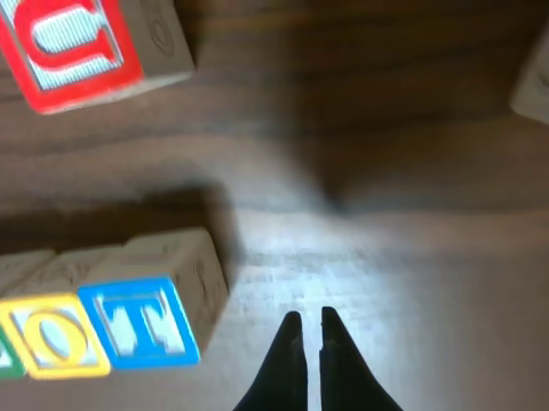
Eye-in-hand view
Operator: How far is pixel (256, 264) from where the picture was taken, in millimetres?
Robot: 129
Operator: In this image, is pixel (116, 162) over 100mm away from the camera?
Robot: yes
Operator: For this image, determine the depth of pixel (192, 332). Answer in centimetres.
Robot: 10
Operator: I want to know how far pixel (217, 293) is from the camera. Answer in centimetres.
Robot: 12
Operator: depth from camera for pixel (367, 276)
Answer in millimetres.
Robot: 124
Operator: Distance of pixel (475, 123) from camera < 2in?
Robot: no
